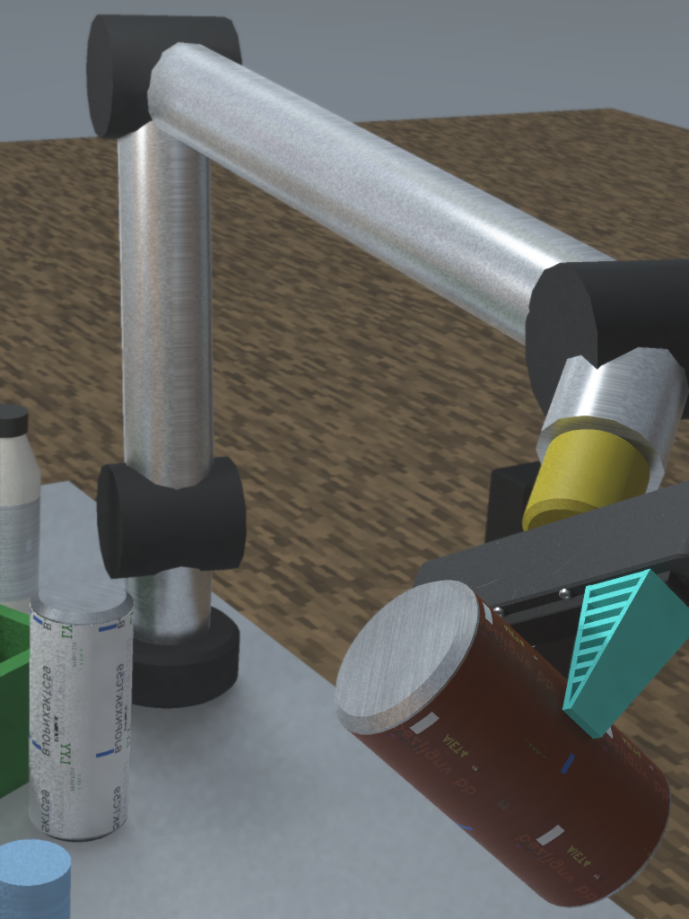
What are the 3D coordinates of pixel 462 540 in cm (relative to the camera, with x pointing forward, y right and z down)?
(307.1, 19.3, 13.3)

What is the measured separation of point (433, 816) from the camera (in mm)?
1044

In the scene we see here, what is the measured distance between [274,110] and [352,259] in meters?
3.772

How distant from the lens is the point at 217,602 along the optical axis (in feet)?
4.221

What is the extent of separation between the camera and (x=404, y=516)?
3.153 meters

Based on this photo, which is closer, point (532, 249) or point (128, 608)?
point (532, 249)

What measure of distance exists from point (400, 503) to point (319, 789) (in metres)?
2.151

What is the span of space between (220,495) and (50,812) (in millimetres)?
225

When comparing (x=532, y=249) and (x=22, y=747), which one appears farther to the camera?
(x=22, y=747)

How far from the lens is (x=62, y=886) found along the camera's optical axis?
844 mm

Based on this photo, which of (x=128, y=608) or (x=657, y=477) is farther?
(x=128, y=608)

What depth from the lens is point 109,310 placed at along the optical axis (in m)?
4.177

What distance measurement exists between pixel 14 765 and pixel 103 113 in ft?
1.220

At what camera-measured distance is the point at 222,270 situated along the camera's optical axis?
4.561 meters

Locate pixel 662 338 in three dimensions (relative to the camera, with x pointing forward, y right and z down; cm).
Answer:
(77.8, 13.2, -5.0)

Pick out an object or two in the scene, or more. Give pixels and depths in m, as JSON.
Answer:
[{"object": "can", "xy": [80, 707], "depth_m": 0.964}]

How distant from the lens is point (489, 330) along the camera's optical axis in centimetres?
422.3

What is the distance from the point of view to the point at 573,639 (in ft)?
8.004
